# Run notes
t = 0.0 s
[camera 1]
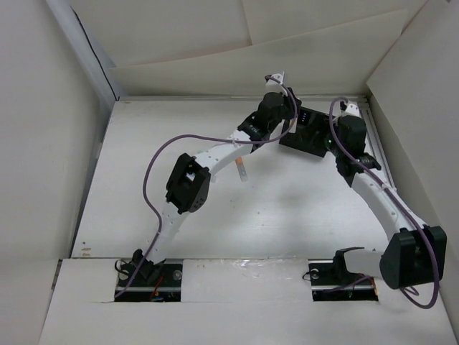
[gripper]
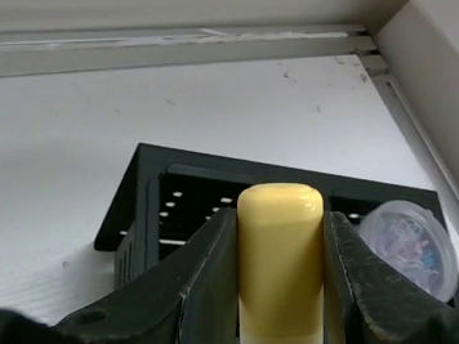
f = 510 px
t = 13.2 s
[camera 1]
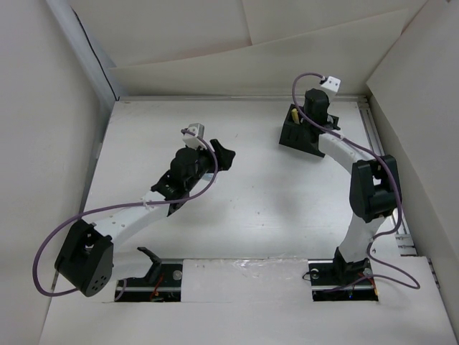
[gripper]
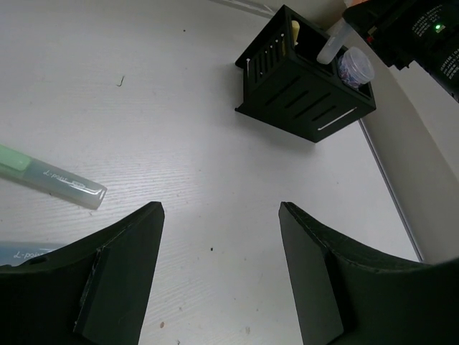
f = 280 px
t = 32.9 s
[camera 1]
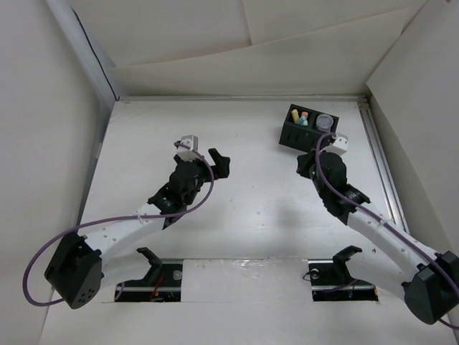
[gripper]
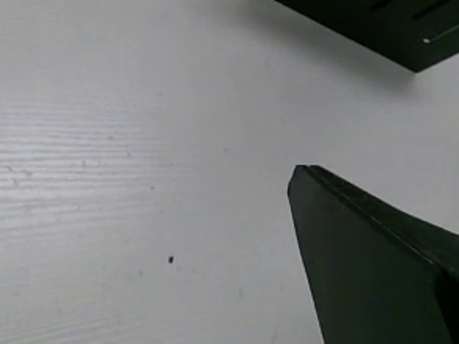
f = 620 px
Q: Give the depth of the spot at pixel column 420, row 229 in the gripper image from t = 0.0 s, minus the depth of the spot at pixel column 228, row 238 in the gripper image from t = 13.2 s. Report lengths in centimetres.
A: -9.8 centimeters
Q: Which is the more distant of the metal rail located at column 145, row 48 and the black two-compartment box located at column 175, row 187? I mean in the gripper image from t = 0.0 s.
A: The metal rail
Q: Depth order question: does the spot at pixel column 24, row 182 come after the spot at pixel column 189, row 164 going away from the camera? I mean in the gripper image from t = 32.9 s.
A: No
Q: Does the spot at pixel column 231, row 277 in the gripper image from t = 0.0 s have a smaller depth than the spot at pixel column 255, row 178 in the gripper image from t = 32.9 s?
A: Yes
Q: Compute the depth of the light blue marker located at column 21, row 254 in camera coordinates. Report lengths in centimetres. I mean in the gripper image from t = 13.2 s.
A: 23.7 centimeters
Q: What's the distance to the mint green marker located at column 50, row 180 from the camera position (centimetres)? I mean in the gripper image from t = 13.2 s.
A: 27.1 centimeters
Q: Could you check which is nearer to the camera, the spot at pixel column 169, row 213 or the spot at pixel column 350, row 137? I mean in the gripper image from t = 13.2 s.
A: The spot at pixel column 169, row 213
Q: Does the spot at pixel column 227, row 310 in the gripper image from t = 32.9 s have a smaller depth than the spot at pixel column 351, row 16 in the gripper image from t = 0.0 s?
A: Yes
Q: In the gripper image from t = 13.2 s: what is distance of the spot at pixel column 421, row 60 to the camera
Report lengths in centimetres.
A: 28.4 centimeters
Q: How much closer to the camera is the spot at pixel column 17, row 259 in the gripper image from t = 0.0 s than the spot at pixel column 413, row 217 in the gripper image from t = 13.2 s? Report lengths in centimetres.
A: 34.0 centimeters
